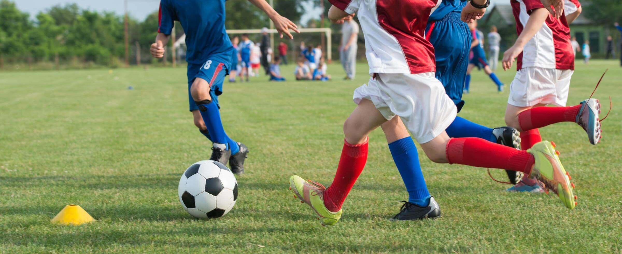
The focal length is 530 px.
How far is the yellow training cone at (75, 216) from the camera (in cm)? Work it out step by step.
Opposite edges: (52, 218), (95, 220)
Actual span ≈ 24.8 cm
Span in the image = √((95 - 52)² + (220 - 218)²) = 43 px
Distance = focal length × actual span / span in the image = 530 × 24.8 / 43 = 305.7 cm
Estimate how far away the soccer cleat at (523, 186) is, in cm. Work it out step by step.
Opposite edges: (506, 189), (544, 191)
Actual span ≈ 26.7 cm
Span in the image = √((544 - 506)² + (191 - 189)²) = 38 px
Distance = focal length × actual span / span in the image = 530 × 26.7 / 38 = 372.4 cm
